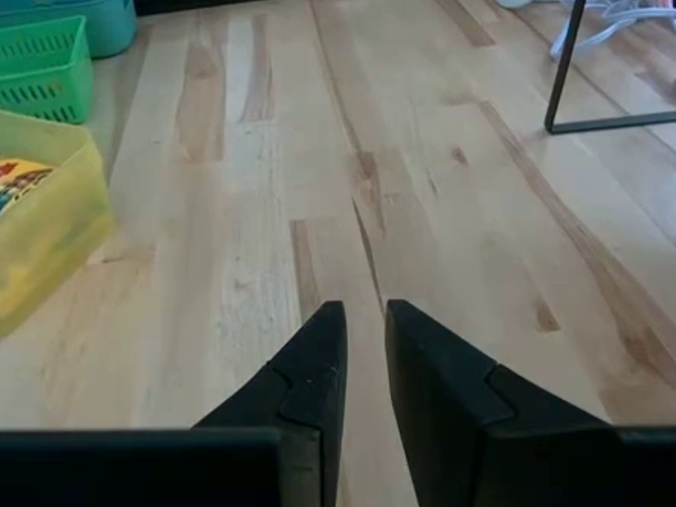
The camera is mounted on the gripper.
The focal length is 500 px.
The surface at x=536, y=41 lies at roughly 0.480 meters from the camera.
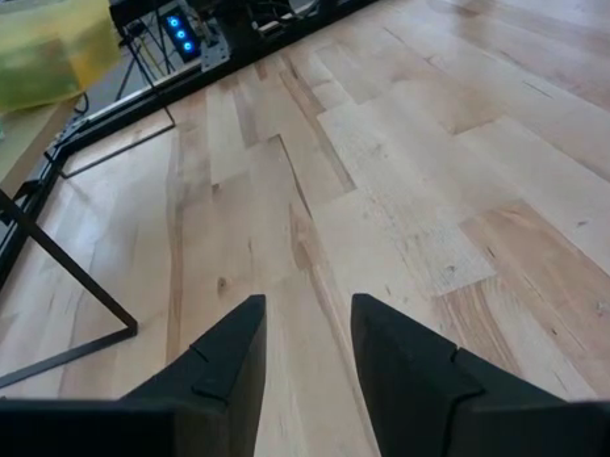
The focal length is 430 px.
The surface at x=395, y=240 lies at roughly 0.296 meters from the camera.
